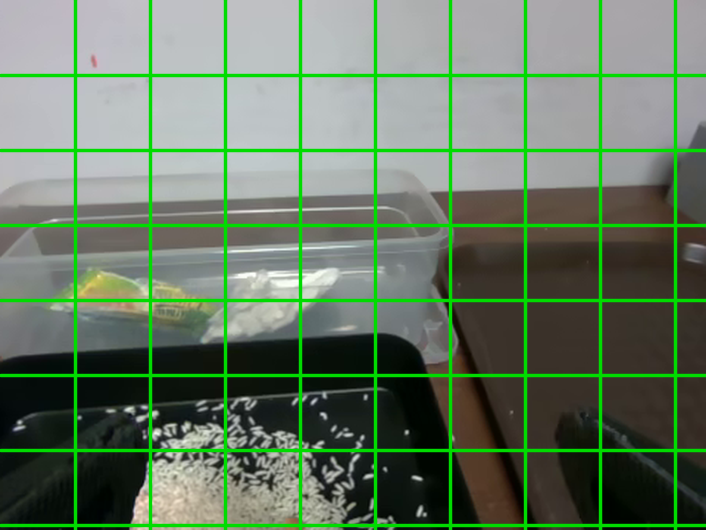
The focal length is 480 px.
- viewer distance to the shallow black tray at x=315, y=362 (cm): 31.3
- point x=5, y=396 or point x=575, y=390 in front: point x=5, y=396
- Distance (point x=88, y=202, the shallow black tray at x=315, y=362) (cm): 23.5
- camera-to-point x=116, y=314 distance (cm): 29.8
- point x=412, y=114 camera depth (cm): 58.0
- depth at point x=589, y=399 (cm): 32.3
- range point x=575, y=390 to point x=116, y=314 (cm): 30.9
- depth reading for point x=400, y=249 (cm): 29.6
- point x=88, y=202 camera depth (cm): 38.6
